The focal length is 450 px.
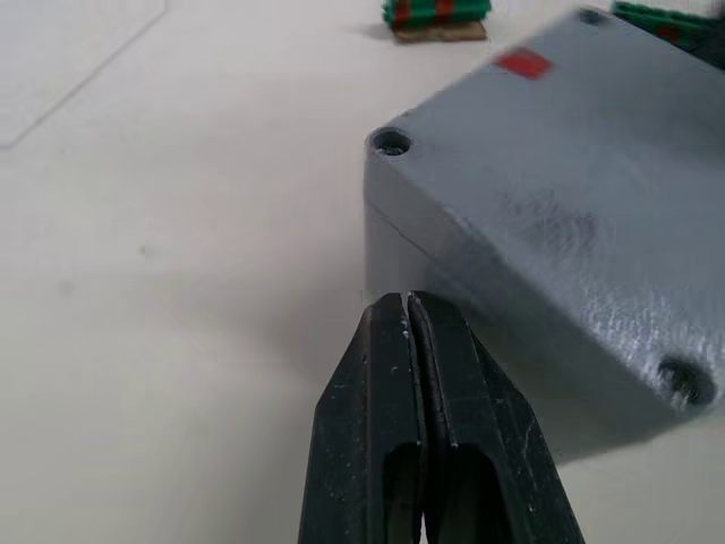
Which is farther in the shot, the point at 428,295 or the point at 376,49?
the point at 376,49

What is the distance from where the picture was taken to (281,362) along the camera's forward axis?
0.403 ft

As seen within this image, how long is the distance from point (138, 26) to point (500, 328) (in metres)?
0.234

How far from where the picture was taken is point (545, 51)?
102 millimetres

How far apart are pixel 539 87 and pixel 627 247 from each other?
41 mm

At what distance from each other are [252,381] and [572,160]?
0.094 metres

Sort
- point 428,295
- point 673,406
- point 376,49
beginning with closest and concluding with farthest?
point 673,406 < point 428,295 < point 376,49

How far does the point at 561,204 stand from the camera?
8.0cm

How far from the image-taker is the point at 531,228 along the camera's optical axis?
3.00 inches

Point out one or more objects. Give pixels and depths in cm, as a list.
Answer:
- grey box [475, 294]: 7.9 cm

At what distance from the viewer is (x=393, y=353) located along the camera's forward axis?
70mm

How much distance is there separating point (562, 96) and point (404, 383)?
0.230 feet

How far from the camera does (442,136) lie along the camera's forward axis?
86mm

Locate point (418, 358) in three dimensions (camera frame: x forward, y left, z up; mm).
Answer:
(74, -9, -15)

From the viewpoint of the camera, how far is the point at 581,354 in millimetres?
70

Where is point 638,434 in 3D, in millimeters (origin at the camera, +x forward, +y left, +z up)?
(70, -44, -26)

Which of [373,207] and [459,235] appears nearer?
[459,235]

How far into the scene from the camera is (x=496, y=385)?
66 millimetres
